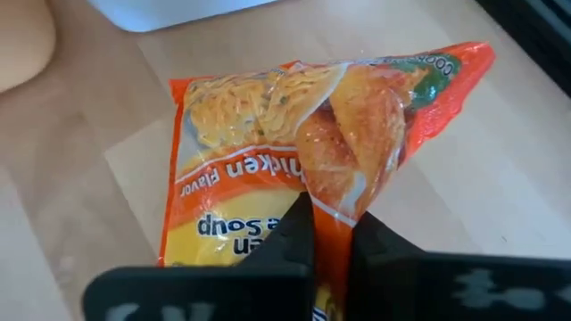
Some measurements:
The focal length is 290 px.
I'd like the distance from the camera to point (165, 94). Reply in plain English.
The camera is 170 mm from point (165, 94).
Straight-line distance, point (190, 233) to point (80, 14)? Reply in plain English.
Around 168 mm, point to point.
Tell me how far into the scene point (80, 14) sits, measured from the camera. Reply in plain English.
Around 183 mm.
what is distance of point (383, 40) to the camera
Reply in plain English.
That's 179 mm.
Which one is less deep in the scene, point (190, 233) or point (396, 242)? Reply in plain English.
Point (396, 242) is nearer the lens.
